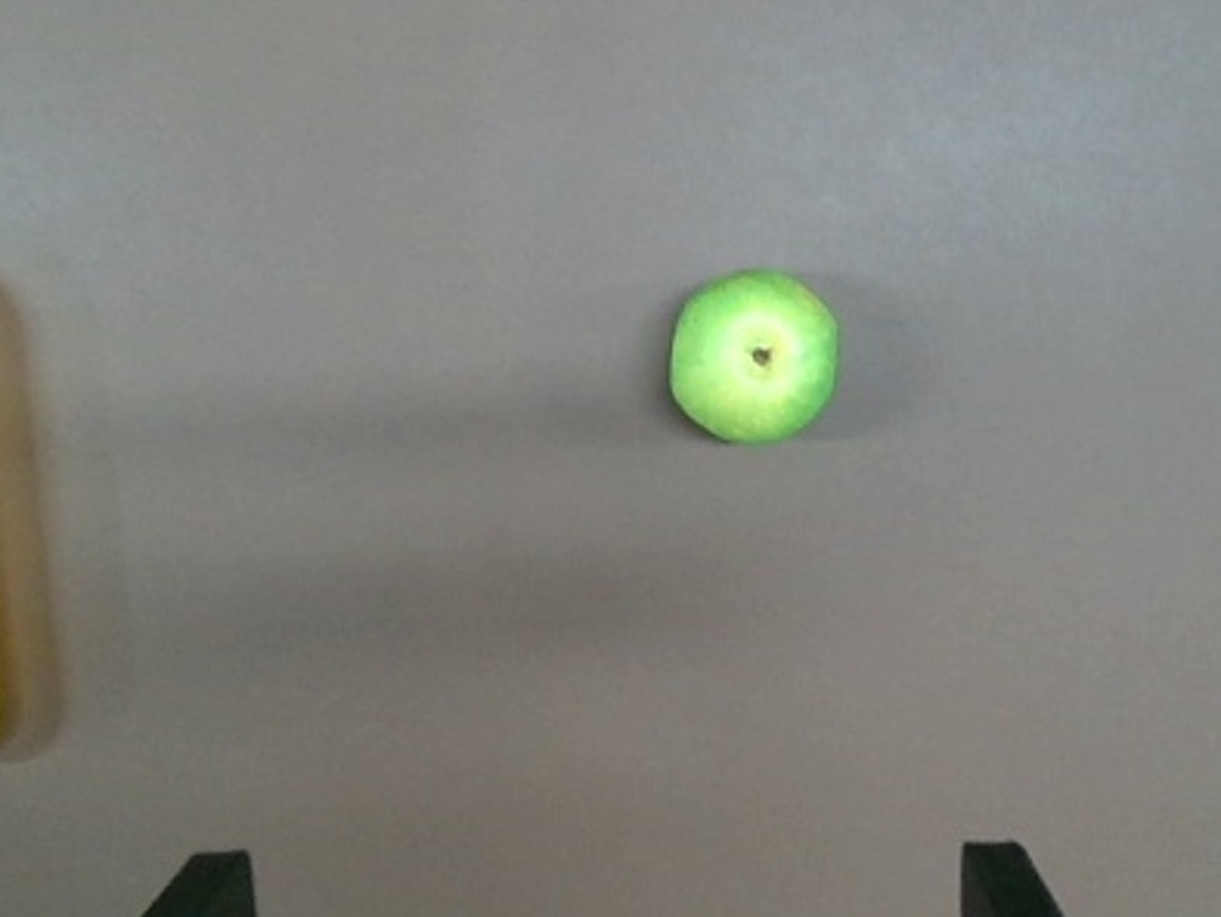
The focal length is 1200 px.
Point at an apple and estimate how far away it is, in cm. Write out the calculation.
Location: (754, 357)
Endpoints: (753, 271), (753, 441)
Size in pixels = 441 - 271 = 170 px
True size ~ 7.6 cm
Distance from the camera = focal length * true size / size in pixels = 1200 * 7.6 / 170 = 53.6 cm
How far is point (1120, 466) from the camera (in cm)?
58.3
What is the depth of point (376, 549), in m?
0.611
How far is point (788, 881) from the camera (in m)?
0.627
